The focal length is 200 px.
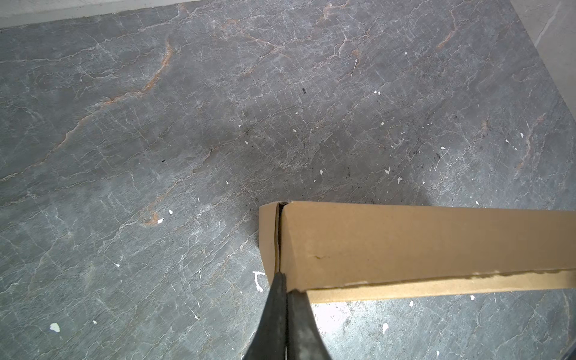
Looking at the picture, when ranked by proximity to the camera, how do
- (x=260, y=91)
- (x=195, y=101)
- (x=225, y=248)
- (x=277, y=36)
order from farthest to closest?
(x=277, y=36) > (x=260, y=91) > (x=195, y=101) > (x=225, y=248)

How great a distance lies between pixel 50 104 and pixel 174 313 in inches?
10.58

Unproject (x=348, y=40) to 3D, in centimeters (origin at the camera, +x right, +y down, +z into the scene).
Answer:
(10.6, -21.2, 35.0)

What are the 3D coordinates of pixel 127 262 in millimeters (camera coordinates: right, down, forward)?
(-179, 96, 226)

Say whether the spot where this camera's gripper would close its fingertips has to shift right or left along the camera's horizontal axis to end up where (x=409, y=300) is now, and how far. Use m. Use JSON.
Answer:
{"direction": "right", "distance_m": 0.176}

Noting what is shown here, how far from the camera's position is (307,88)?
1.035ft

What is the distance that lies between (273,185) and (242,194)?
43 mm

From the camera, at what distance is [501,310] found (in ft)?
1.056

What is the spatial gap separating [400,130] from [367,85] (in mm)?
90

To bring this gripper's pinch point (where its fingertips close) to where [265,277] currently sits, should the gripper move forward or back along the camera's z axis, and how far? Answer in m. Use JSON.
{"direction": "forward", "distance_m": 0.160}

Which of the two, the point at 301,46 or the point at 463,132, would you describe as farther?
the point at 463,132

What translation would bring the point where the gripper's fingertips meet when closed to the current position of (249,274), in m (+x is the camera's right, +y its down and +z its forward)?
(-0.046, 0.070, 0.157)

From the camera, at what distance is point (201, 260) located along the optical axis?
0.242m

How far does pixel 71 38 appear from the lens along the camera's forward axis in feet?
0.832

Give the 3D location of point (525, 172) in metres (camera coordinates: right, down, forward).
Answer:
(0.461, 0.004, 0.390)

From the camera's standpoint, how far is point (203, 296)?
0.236 meters

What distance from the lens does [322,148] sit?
0.995 feet

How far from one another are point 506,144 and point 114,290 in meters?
0.661

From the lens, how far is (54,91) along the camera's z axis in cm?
24.0

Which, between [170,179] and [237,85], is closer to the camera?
[170,179]

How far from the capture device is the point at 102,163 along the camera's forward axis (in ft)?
0.778

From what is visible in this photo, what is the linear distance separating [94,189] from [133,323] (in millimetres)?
146

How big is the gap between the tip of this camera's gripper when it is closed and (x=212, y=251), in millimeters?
182

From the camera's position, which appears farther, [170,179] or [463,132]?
[463,132]

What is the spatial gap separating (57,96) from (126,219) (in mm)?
161

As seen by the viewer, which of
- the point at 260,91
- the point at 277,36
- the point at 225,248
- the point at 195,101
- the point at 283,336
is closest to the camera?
the point at 283,336

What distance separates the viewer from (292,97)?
0.307 meters
